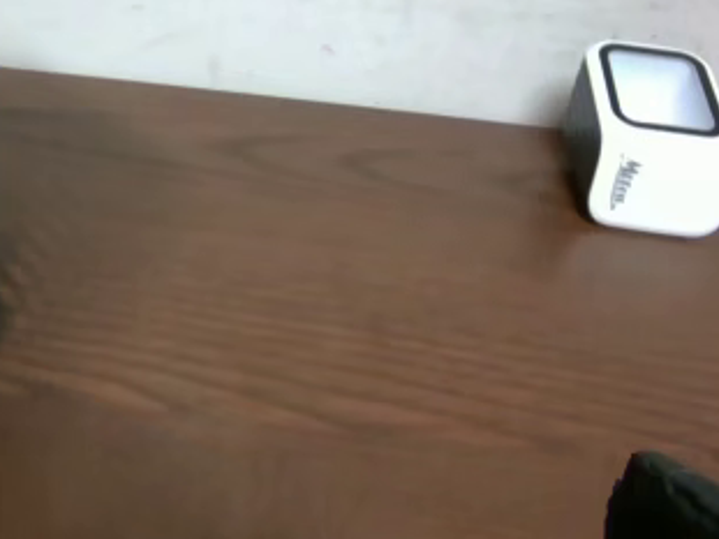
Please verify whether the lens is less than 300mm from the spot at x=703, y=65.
No
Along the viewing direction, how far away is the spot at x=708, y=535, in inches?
3.3in
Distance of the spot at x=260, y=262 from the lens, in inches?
16.3in
